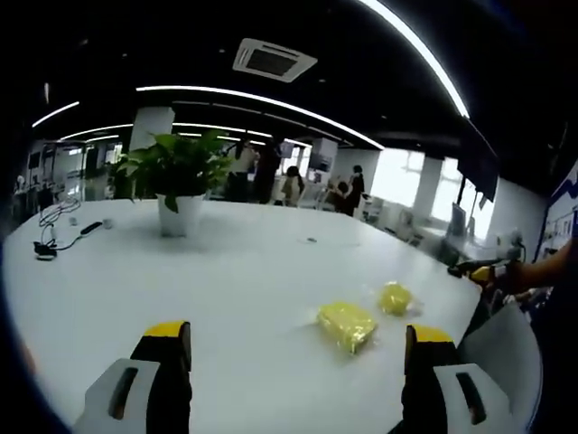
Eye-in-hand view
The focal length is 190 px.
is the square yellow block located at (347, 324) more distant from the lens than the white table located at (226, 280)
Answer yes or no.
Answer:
no
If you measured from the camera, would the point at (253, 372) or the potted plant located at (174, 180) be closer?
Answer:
point at (253, 372)
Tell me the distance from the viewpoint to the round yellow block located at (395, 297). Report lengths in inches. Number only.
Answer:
14.3
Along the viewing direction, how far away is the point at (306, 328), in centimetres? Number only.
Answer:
29.6
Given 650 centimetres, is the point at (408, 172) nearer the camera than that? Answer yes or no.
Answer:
yes
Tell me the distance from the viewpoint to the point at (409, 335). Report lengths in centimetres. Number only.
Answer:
8.7
